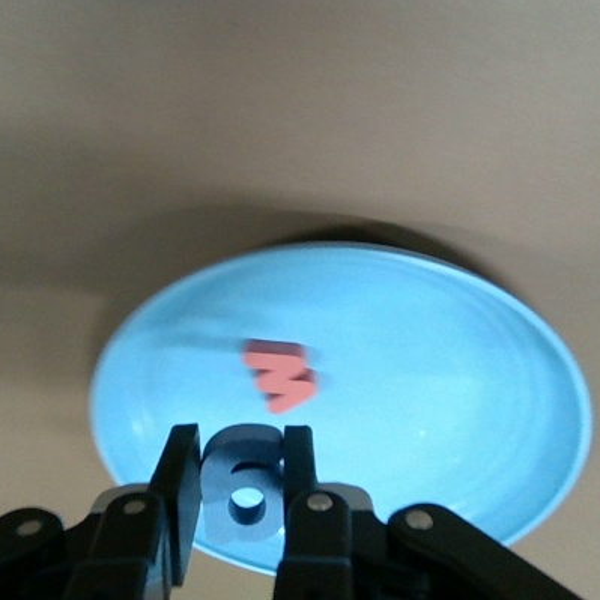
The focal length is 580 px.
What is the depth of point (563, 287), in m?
0.21
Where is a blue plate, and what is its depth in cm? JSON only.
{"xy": [438, 393], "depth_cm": 23.9}
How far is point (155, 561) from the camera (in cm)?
9.8
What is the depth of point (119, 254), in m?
0.22
